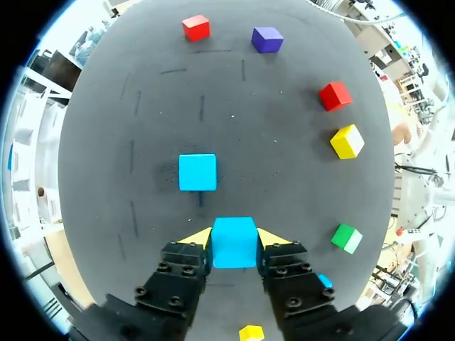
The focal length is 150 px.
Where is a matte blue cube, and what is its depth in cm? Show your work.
Location: (196, 167)
Opposite edges: (197, 154), (198, 191)
Size in the image = sqrt((198 - 197)**2 + (191 - 154)**2) = 37 px
Real size ~ 3.0 cm
Distance = focal length * real size / size in the image = 150 * 3.0 / 37 = 12.2 cm
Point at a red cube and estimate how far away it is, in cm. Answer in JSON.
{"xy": [335, 97], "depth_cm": 13.3}
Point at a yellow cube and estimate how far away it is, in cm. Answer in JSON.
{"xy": [346, 142], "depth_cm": 13.4}
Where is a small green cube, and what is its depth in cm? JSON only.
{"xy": [346, 238], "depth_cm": 13.8}
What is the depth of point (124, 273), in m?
0.14
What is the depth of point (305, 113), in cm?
15.8
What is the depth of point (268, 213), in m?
0.15
